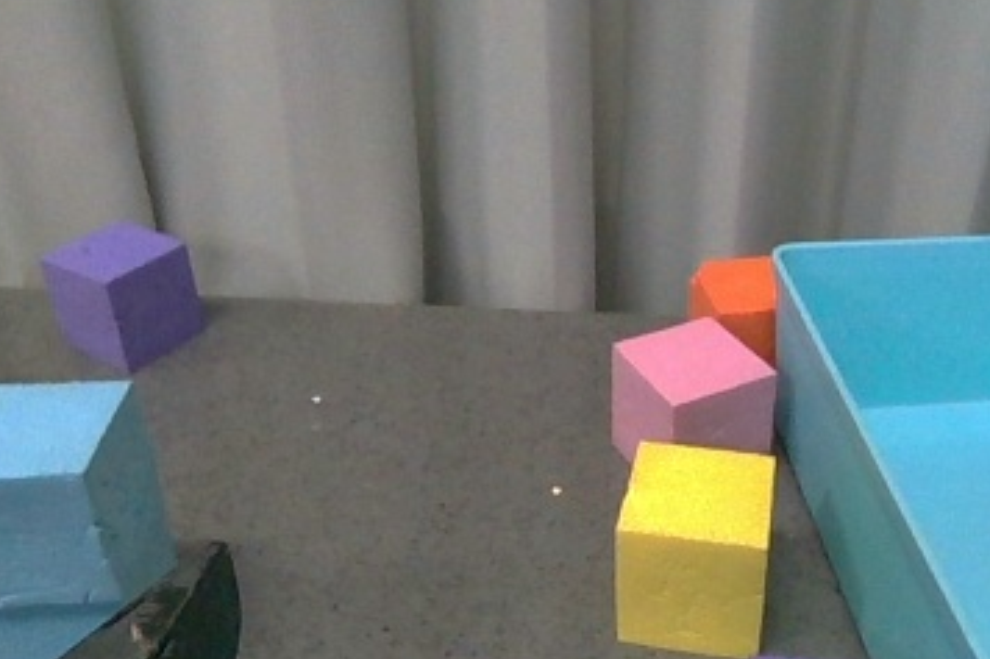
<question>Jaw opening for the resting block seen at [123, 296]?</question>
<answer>3.2 inches</answer>
